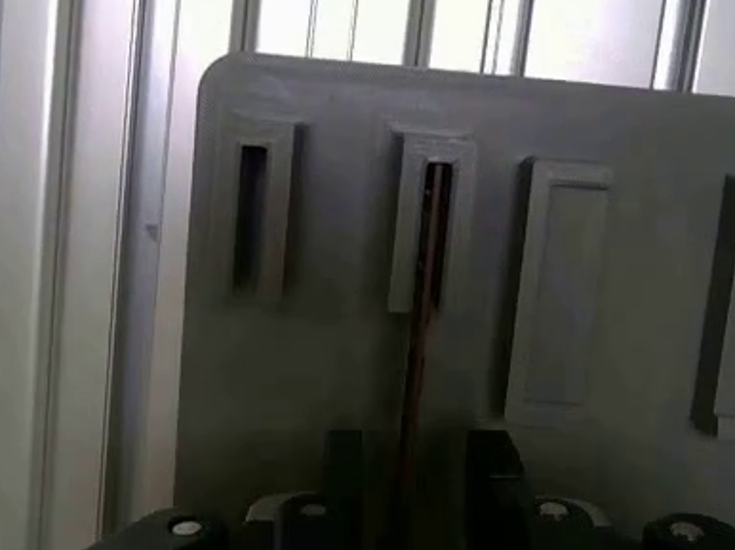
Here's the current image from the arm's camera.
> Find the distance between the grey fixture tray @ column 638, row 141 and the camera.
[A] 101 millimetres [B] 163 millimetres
B
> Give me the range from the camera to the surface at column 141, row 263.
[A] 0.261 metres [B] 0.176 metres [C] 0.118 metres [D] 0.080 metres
B
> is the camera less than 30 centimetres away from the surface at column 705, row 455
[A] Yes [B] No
A
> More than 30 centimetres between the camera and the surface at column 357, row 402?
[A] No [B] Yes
A
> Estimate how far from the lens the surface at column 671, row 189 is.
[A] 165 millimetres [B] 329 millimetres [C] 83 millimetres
A
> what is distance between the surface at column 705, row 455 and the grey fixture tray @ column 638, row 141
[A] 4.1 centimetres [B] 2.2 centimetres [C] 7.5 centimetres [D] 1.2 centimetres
C
